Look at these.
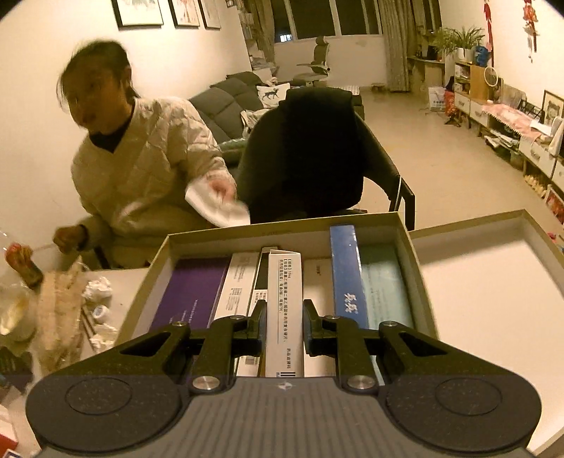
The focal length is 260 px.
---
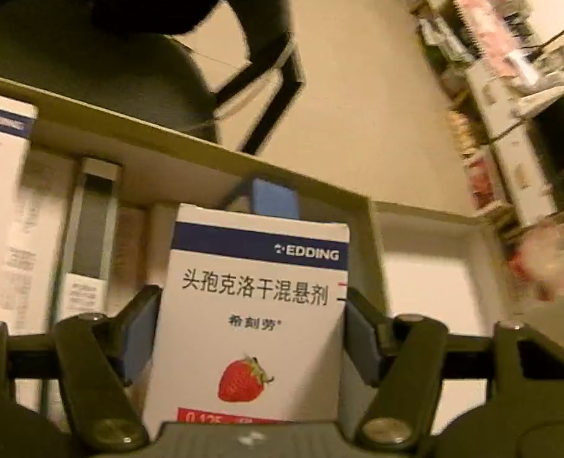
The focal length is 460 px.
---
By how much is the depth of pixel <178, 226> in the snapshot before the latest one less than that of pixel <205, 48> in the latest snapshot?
35.1 inches

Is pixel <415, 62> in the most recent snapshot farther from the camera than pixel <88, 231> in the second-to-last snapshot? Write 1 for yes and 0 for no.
1

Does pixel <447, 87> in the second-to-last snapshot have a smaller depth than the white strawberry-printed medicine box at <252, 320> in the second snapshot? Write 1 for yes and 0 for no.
0

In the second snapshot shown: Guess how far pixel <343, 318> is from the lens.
5.4 inches

